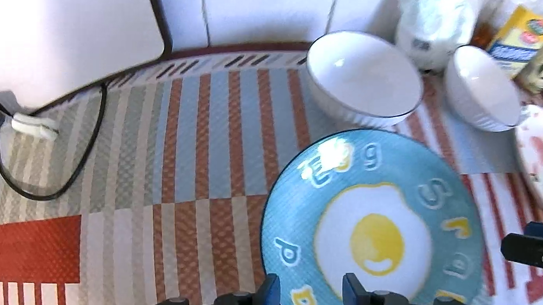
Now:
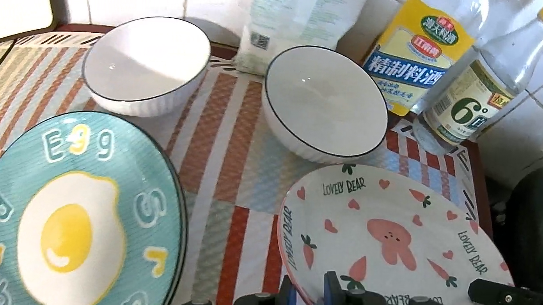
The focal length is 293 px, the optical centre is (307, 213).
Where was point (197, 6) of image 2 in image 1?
[343, 15]
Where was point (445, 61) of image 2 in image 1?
[540, 44]
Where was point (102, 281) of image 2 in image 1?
[422, 261]
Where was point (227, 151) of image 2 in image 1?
[435, 136]
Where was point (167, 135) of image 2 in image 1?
hidden
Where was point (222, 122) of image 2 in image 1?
[418, 114]
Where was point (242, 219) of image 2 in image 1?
[468, 183]
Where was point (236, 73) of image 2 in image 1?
hidden
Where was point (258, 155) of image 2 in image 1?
[452, 134]
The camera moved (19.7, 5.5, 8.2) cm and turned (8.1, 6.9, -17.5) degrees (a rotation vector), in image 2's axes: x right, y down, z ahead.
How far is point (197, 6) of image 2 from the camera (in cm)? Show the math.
In image 1: (343, 15)
Lens distortion: too large to triangulate
Depth ≈ 25.3 cm
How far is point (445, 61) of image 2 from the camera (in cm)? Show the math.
In image 1: (540, 44)
Lens distortion: too large to triangulate
Depth ≈ 22.6 cm
